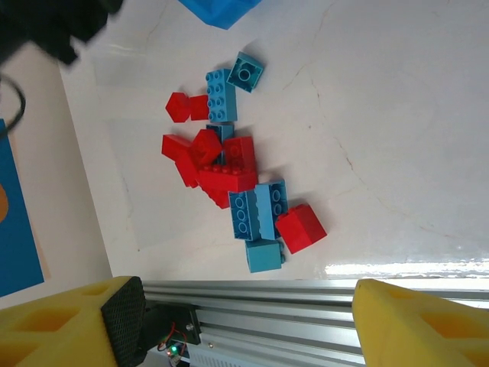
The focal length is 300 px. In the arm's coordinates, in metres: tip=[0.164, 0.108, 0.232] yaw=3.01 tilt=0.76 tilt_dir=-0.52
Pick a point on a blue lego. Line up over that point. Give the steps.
Blue lego: pixel (221, 93)
Spot straight below the gripper: (419, 184)
Error right in the image ≈ -0.222 m
Error up in the image ≈ 0.088 m
Image right, in the arm's axes = (cos(yaw), sin(yaw)) = (cos(3.01), sin(3.01)) = (-0.991, 0.131)
Image up, in the arm's axes = (-sin(yaw), cos(yaw)) = (-0.131, -0.991)
Move = error right · image right + error up · image up = -0.222 · (-0.991, 0.131) + 0.088 · (-0.131, -0.991) = (0.208, -0.116) m
New position = tip + move = (0.164, 0.108) + (0.208, -0.116) = (0.372, -0.008) m
Distance to move = √(0.208² + (-0.116)²) = 0.238 m
Lined up before moving (within 0.02 m)? 0.238 ≥ 0.02, so no
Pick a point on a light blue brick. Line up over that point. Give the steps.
Light blue brick: pixel (263, 252)
Spot straight below the gripper: (419, 184)
Error right in the image ≈ -0.148 m
Error up in the image ≈ -0.099 m
Image right, in the arm's axes = (cos(yaw), sin(yaw)) = (cos(3.01), sin(3.01)) = (-0.991, 0.131)
Image up, in the arm's axes = (-sin(yaw), cos(yaw)) = (-0.131, -0.991)
Move = error right · image right + error up · image up = -0.148 · (-0.991, 0.131) + (-0.099) · (-0.131, -0.991) = (0.160, 0.079) m
New position = tip + move = (0.164, 0.108) + (0.160, 0.079) = (0.324, 0.187) m
Distance to move = √(0.160² + 0.079²) = 0.178 m
Lined up before moving (within 0.02 m)? 0.178 ≥ 0.02, so no
